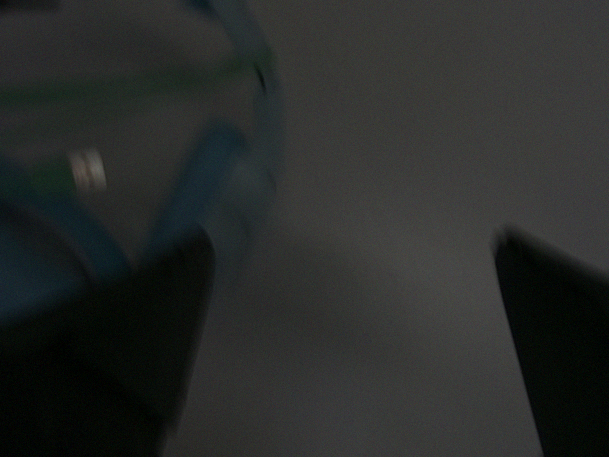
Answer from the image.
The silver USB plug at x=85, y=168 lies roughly 6 in from the fingertips.
